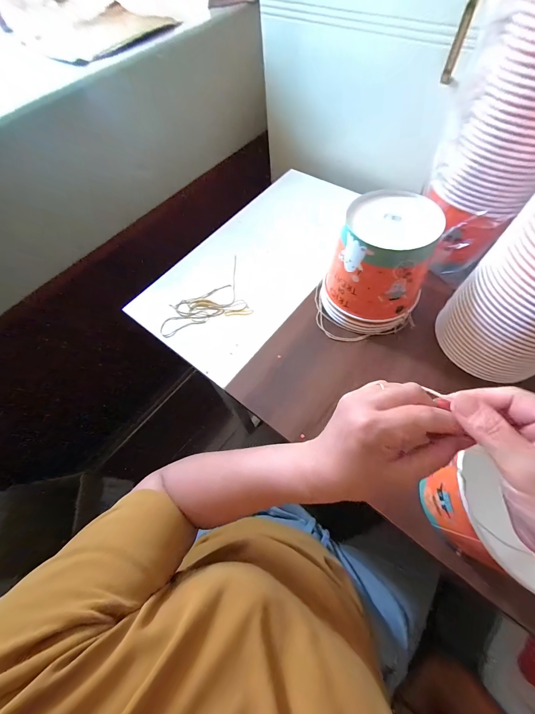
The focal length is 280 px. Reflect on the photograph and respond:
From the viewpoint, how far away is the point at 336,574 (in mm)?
402

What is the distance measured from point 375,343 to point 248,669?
436mm

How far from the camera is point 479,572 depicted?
32.8 centimetres

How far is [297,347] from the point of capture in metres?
0.49

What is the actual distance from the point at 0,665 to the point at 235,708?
5.12 inches

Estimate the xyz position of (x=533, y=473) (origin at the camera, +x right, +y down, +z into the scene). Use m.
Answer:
(0.148, 0.065, 0.155)

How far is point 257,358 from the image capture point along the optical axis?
0.49 metres

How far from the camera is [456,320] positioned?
0.44m

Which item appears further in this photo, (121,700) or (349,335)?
(349,335)

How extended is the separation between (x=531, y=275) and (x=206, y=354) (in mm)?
474

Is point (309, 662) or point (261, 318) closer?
point (309, 662)

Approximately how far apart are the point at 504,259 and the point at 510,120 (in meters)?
0.17

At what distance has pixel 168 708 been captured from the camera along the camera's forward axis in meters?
0.15

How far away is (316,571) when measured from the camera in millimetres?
383

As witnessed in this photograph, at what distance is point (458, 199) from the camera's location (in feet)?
1.42

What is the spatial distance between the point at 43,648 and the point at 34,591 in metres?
0.04

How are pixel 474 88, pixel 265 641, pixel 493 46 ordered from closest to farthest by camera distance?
pixel 265 641
pixel 493 46
pixel 474 88

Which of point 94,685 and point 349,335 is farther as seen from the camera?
point 349,335

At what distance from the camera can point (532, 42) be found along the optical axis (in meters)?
0.30

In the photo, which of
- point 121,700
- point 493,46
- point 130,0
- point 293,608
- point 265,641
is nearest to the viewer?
point 121,700

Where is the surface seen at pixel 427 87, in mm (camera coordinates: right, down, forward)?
(377, -635, 655)

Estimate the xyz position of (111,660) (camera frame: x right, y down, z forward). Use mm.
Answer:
(-89, 173, 158)

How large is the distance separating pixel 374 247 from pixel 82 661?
17.67 inches
